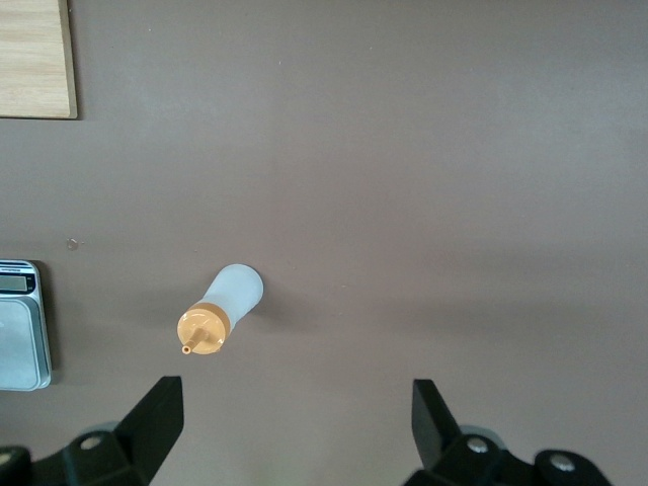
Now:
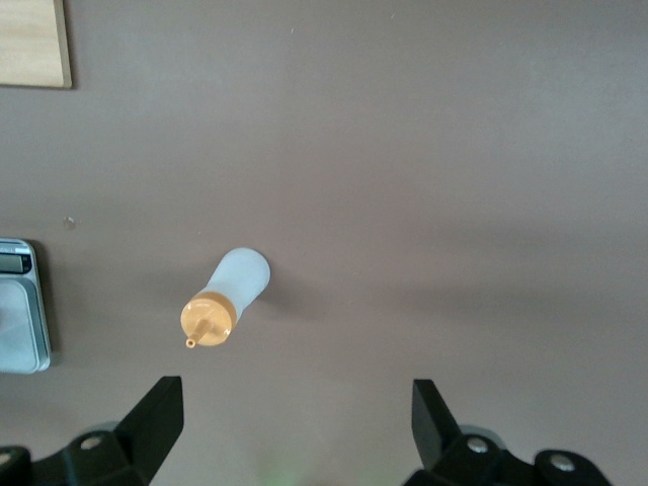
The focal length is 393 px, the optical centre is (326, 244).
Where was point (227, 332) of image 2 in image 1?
[221, 341]
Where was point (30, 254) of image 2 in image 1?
[35, 274]
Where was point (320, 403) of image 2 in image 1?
[314, 415]
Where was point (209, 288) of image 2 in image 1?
[204, 299]
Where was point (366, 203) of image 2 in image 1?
[352, 218]
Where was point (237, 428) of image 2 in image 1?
[233, 442]
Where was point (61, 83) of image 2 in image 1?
[67, 114]
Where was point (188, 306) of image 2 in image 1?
[185, 316]
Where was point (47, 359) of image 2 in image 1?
[47, 377]
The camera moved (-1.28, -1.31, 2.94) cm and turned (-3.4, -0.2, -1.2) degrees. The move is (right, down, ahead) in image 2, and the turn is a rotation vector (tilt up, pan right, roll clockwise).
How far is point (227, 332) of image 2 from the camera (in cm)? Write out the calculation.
Same point in image 1: (221, 341)
Lens distortion: small
With the camera's turn undone = (221, 341) rotated by (3.4, 0.2, 1.2) degrees = (222, 314)
Shift in y = 314 - 332 = -18 px
Pixels from centre = 314 - 244 = 70 px
Depth = (focal length · move down - pixels from centre · move ahead) / shift = (393 · (-1.31) - 70 · 2.94) / (-18) = (-514.83 - 205.8) / (-18) = -720.63 / (-18) = 40.0 cm
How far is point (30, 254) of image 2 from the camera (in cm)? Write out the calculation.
Same point in image 1: (35, 274)
Lens distortion: small
With the camera's turn undone = (35, 274) rotated by (3.4, 0.2, 1.2) degrees = (37, 245)
Shift in y = 245 - 254 = -9 px, too small to triangulate
Depth ≈ 53.6 cm
